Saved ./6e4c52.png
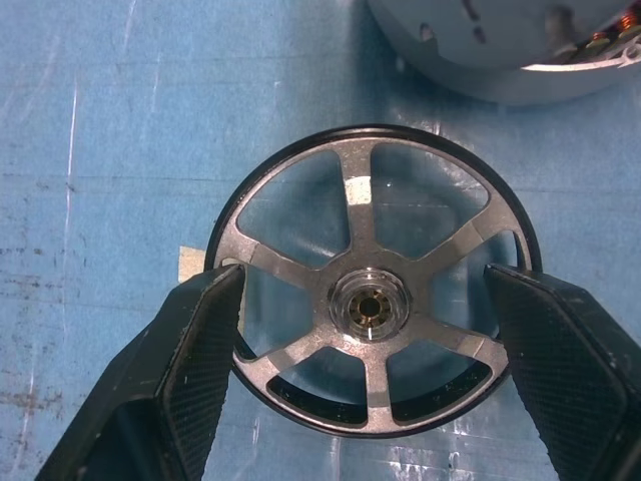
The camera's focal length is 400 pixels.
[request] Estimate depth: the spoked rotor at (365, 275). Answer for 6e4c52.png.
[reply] The spoked rotor at (365, 275) sits about 101 mm away.
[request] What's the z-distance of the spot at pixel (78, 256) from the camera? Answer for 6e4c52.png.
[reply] Maybe 145 mm.
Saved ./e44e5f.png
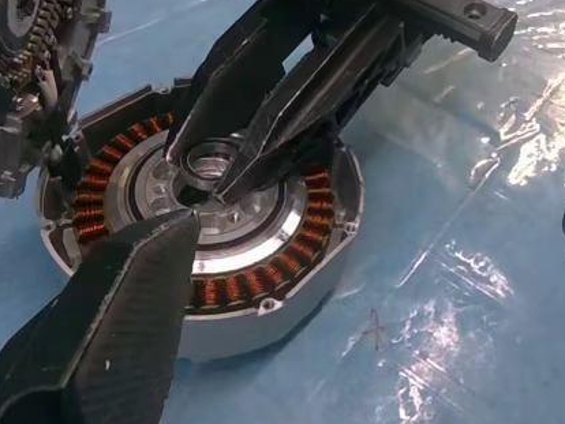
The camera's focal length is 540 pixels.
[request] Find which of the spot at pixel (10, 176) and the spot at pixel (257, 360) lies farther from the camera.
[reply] Farther: the spot at pixel (257, 360)
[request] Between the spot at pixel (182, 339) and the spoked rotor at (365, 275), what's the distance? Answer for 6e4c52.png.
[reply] roughly 49 mm
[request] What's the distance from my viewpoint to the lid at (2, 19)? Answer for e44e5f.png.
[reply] Approximately 110 mm.
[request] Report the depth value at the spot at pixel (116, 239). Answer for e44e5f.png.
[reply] Close to 84 mm.
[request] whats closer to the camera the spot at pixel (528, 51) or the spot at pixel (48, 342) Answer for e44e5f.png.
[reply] The spot at pixel (48, 342).
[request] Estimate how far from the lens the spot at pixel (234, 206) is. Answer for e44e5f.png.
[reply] Somewhere near 158 mm.
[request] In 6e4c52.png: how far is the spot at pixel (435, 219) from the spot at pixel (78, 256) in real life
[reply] Roughly 129 mm.
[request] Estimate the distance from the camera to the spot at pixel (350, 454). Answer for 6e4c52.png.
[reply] Approximately 127 mm.
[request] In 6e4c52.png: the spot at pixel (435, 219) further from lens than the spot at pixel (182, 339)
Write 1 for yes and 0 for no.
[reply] 1
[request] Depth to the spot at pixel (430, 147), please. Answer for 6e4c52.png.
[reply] About 96 mm.
